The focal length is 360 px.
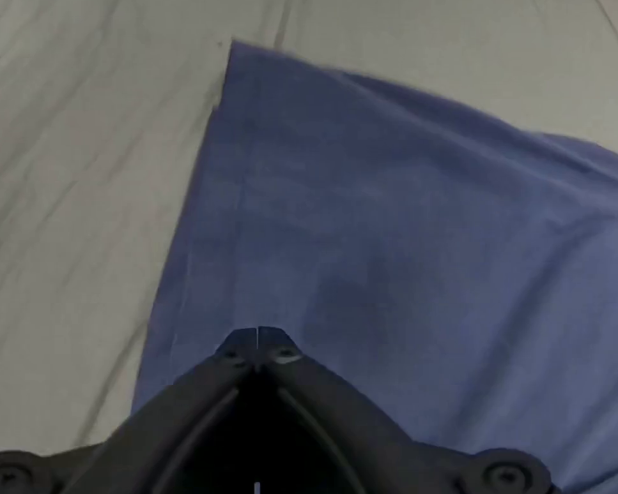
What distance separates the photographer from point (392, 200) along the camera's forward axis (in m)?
0.185

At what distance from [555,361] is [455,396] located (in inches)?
2.98

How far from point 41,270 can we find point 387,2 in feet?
0.988

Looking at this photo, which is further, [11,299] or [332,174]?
[332,174]

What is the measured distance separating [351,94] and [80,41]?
17.8 centimetres

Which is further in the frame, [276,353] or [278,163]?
[278,163]

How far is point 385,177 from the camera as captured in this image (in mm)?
188

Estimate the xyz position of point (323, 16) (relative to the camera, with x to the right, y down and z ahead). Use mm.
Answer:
(15, -161, 222)

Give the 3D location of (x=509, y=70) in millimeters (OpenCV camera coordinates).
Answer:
(173, -137, 252)

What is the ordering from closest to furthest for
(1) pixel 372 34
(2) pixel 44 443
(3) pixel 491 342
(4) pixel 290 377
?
(4) pixel 290 377, (2) pixel 44 443, (3) pixel 491 342, (1) pixel 372 34

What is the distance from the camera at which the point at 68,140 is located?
154 millimetres

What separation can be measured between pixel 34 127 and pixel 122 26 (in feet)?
0.303

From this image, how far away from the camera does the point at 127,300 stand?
0.141 meters

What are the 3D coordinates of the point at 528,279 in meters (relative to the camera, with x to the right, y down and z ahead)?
(0.129, 0.024, 0.191)

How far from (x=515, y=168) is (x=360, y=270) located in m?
0.136

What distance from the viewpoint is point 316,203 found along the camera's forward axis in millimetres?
174

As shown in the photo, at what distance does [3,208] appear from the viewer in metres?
0.136

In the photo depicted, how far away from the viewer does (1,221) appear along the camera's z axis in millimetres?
134

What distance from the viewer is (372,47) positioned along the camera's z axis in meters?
0.221

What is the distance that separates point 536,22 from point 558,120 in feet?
0.517

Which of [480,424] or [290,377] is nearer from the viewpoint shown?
[290,377]

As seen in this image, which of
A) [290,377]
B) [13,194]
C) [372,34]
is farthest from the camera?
[372,34]

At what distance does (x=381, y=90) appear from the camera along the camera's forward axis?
20.8 centimetres
